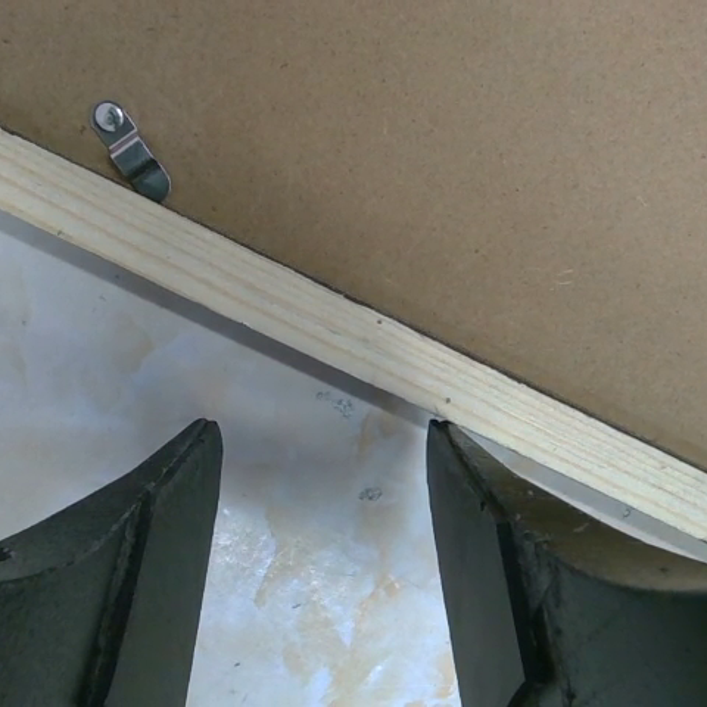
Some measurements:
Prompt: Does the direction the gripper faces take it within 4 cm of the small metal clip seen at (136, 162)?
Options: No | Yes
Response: No

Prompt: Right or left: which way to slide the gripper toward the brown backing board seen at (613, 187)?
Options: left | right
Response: right

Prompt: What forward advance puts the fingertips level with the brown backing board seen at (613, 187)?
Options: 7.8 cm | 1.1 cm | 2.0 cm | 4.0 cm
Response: 4.0 cm

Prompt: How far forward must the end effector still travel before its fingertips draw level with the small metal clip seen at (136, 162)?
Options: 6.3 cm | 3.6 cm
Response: 3.6 cm

